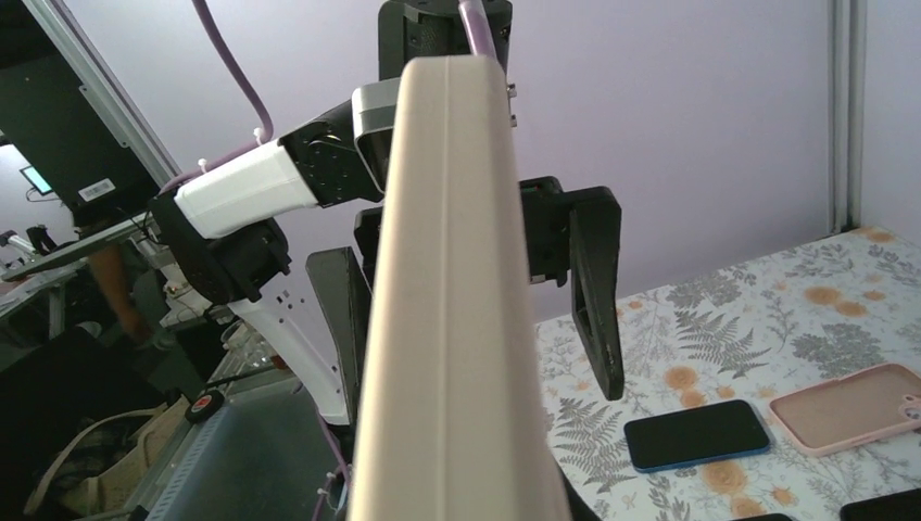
width of the black phone at (711, 433)? Roughly is fine.
=> 7 cm.
Length of the black phone at (711, 433)? Roughly is fine.
=> 15 cm.
How far from the camera would you say the pink case at (855, 409) is? Roughly is fine.
=> 50 cm.
Please report the distance between the lens and the black phone at (711, 433). Roughly is fine.
=> 53 cm.
